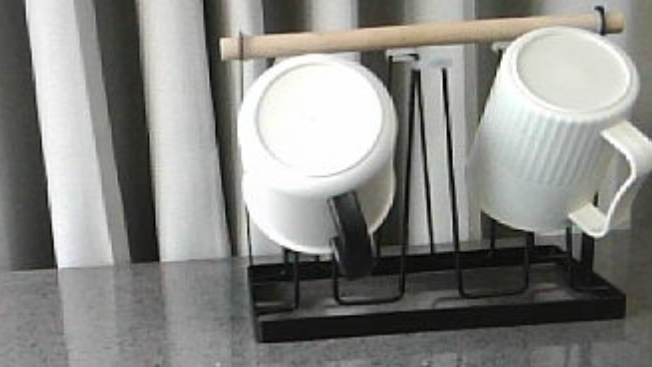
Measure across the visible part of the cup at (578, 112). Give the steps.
True size ≈ 11.7 cm
Opposite edges: (539, 229), (603, 38)
Size in the image = √((603 - 539)² + (229 - 38)²) = 201 px
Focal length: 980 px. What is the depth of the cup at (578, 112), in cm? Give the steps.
Depth = focal length × true size / size in the image = 980 × 11.7 / 201 = 57.0 cm
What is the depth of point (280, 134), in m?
0.531
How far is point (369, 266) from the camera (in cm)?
54.9
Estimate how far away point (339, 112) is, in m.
0.531
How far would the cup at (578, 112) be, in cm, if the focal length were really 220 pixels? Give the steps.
Depth = focal length × true size / size in the image = 220 × 11.7 / 201 = 12.8 cm
